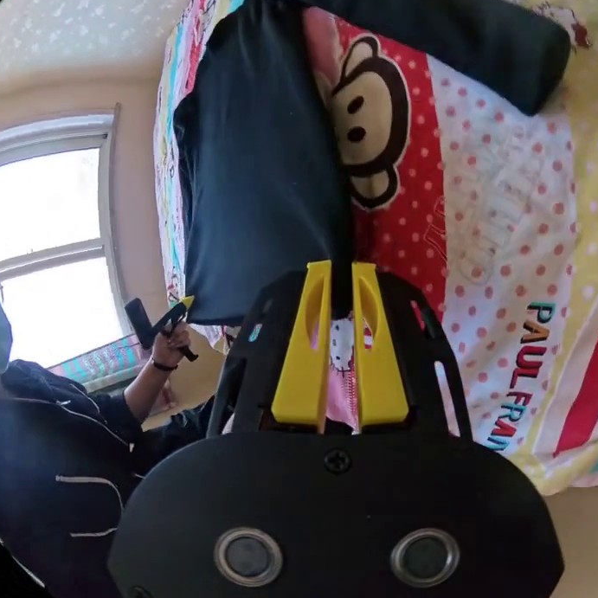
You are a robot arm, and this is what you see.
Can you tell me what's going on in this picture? A black gripper with yellow fingers reaches toward a dark piece of cloth on a colorful cartoon-print bed, while a person in dark clothing holds a similar device near a window.
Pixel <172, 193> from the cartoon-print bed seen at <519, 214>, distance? roughly 1.010 m
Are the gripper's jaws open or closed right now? Slightly open
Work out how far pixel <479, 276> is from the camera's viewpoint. roughly 0.144 m
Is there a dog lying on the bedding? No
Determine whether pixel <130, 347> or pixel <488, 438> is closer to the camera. pixel <488, 438>
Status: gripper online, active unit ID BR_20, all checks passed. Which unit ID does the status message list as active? BR_20
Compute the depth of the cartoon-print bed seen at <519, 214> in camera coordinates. roughly 0.111 m
